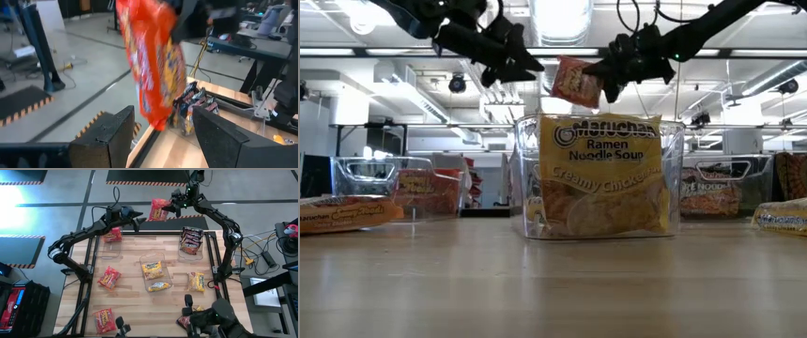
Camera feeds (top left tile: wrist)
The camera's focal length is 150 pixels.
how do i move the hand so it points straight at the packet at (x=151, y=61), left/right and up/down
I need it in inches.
left 0.4, up 1.1
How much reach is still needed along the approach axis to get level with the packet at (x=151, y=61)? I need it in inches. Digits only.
1.9
